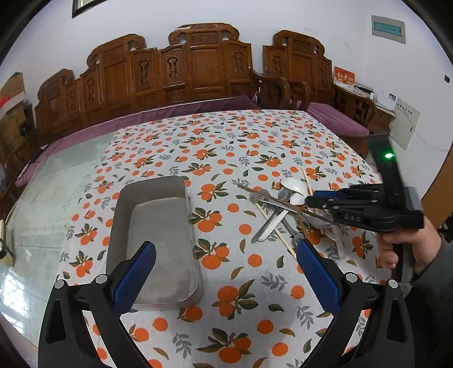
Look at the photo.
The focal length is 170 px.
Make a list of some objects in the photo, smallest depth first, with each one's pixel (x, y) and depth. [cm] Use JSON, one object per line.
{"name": "white plastic spoon", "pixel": [297, 199], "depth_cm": 30.6}
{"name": "gray metal tray", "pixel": [156, 210], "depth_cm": 30.6}
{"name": "metal spoon", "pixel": [284, 194], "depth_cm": 32.1}
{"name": "white plastic spoon", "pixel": [297, 185], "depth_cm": 32.6}
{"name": "purple seat cushion", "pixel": [339, 124], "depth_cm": 86.8}
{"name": "carved wooden armchair", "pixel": [294, 57], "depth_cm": 104.3}
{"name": "purple seat cushion", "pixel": [241, 102], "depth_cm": 108.8}
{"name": "cardboard box", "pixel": [345, 79], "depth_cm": 113.6}

